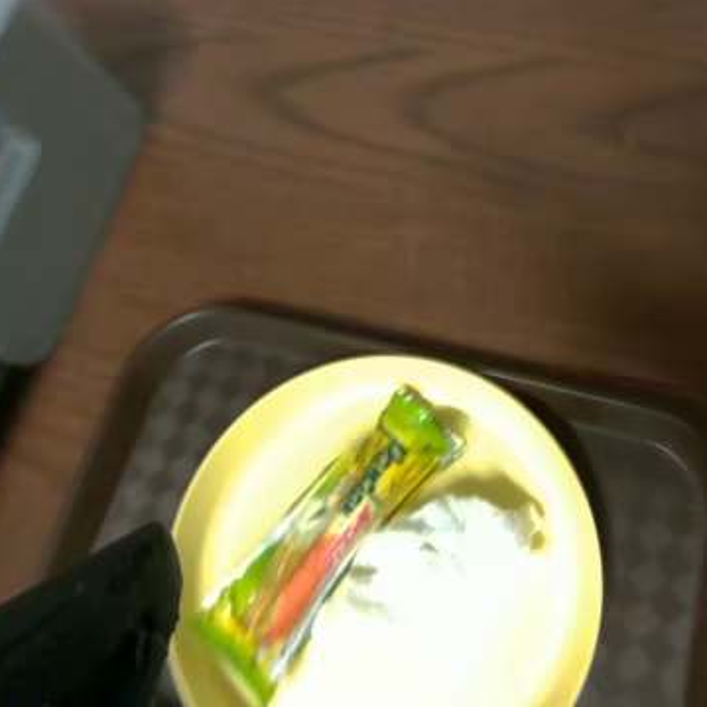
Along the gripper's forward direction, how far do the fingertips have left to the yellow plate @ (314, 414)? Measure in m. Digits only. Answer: 0.183
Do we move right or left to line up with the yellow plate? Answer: left
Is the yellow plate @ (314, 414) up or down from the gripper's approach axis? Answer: down
